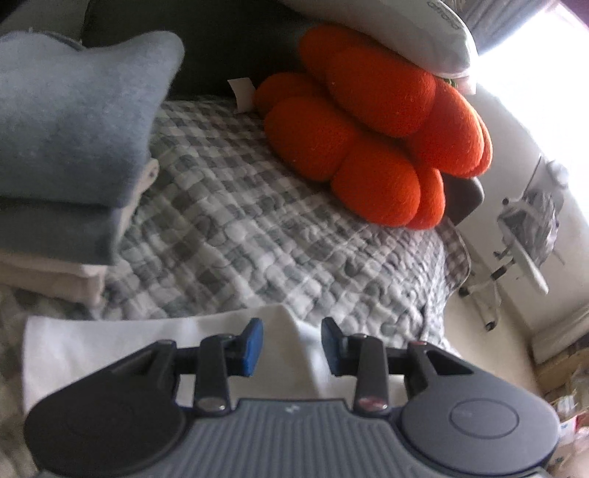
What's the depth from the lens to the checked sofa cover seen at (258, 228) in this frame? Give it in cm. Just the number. 24.3
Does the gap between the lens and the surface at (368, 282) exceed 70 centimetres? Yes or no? No.
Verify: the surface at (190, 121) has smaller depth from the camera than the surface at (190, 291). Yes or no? No.
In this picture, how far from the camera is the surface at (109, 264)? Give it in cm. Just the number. 10.3
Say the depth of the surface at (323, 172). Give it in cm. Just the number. 33.1
